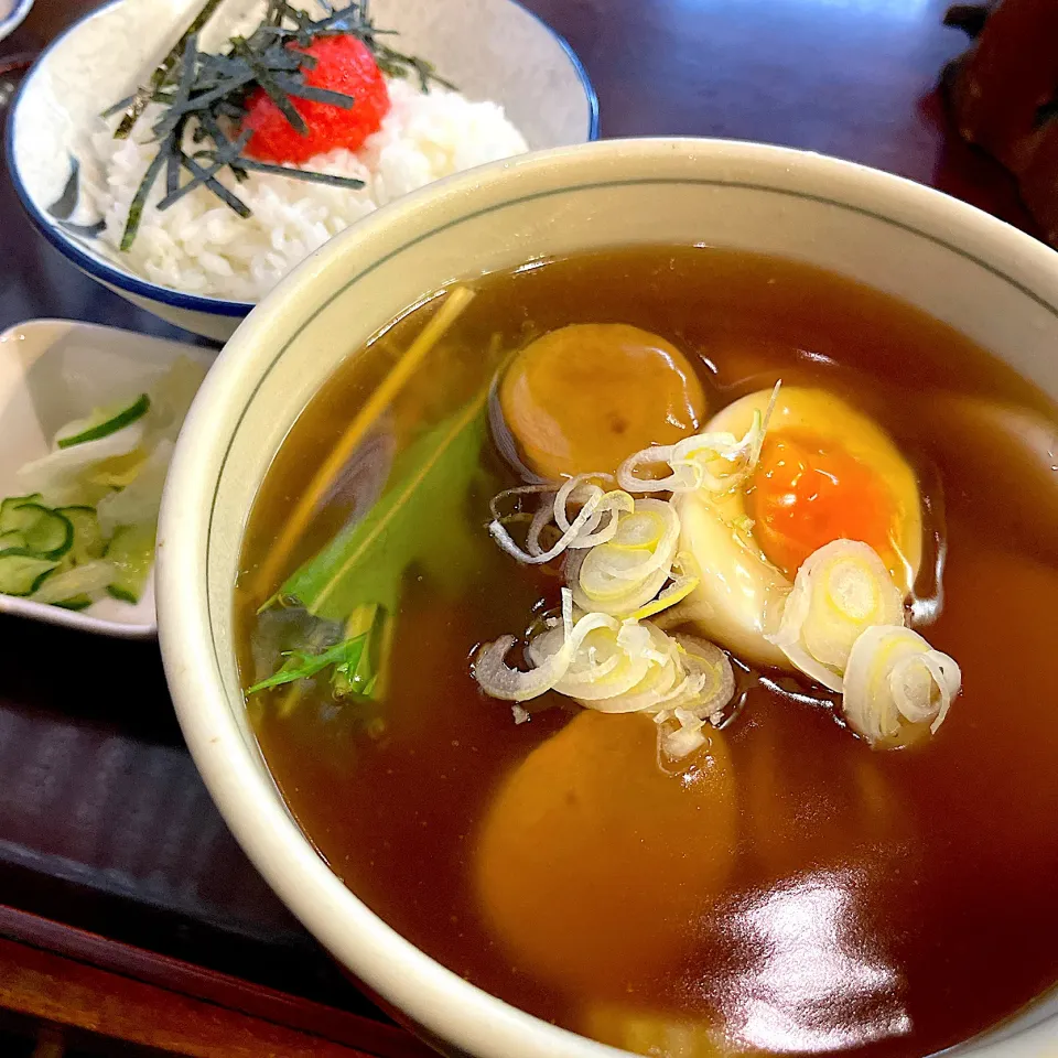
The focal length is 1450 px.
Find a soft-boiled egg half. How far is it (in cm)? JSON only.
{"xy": [795, 513], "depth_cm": 25.6}
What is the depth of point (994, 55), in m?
0.362
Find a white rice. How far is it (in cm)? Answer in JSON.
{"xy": [287, 203], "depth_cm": 35.9}
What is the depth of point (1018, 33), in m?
0.350
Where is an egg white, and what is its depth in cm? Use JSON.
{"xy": [735, 549], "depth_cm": 25.3}
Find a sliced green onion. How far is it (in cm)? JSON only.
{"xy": [835, 608], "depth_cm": 24.4}
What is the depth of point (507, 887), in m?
0.229
